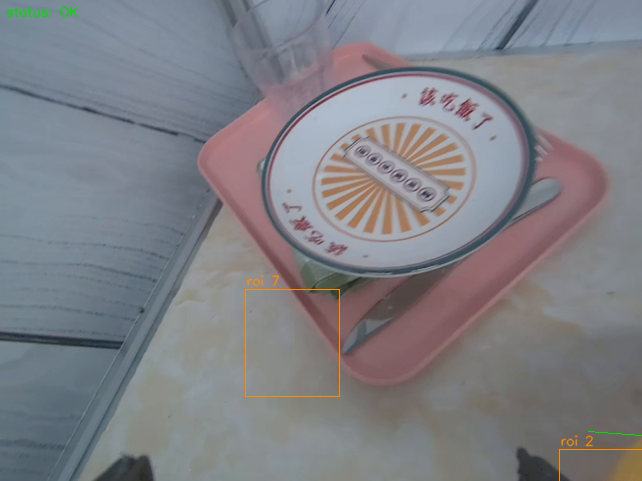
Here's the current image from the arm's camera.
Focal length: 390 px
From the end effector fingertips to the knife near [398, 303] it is 17 centimeters.
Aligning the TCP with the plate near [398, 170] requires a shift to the right.
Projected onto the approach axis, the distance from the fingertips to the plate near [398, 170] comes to 22 centimeters.
